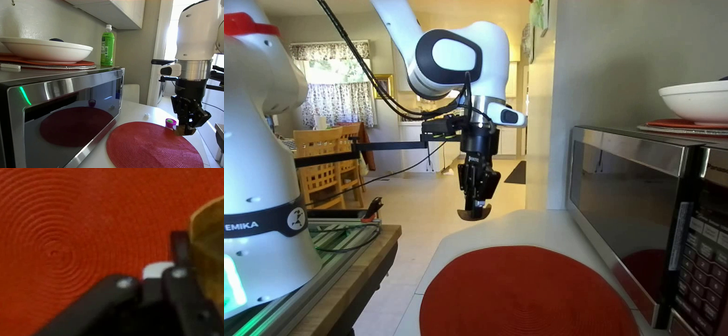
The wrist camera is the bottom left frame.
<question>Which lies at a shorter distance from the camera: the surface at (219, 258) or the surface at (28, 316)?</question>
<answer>the surface at (219, 258)</answer>
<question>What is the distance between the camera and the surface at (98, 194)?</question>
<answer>0.312 m</answer>
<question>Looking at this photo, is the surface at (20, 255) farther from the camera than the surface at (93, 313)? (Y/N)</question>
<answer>Y</answer>
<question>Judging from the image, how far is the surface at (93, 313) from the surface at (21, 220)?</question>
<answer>0.236 m</answer>
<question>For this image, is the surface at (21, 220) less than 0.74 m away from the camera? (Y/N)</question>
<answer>Y</answer>
